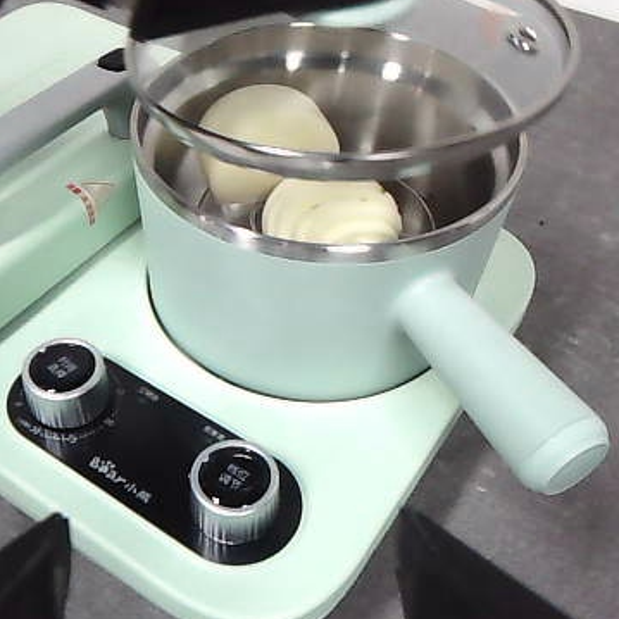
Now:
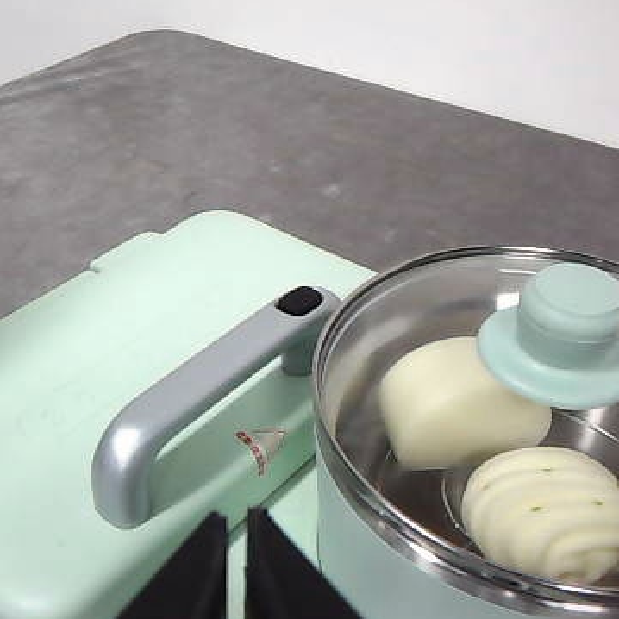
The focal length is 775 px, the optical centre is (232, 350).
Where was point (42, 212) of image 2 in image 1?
out of view
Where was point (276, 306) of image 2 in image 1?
[96, 64]
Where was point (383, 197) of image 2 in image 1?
hidden
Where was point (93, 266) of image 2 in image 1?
out of view
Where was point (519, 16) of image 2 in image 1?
out of view
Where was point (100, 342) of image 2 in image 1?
out of view
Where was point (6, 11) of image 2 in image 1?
out of view
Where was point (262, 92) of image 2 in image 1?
out of view
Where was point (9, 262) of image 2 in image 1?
out of view
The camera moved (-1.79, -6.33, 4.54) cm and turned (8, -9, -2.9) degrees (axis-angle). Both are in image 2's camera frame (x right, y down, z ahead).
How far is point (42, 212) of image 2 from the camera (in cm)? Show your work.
Match in image 1: out of view, so can't triangulate
Depth by eye ≈ 65.7 cm
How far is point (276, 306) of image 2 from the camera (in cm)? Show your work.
Match in image 1: (96, 64)
Lens distortion: small
With the camera's turn undone = (96, 64) rotated by (-8, 9, 2.9) degrees = (233, 182)
Shift in y = 182 - 306 = -124 px
Pixels from centre = 182 - 350 = -168 px
Depth = (focal length · move down - pixels from centre · move ahead) / shift = (775 · (-6.33) - (-168) · 4.54) / (-124) = (-4905.75 - (-762.72)) / (-124) = -4143.03 / (-124) = 33.4 cm
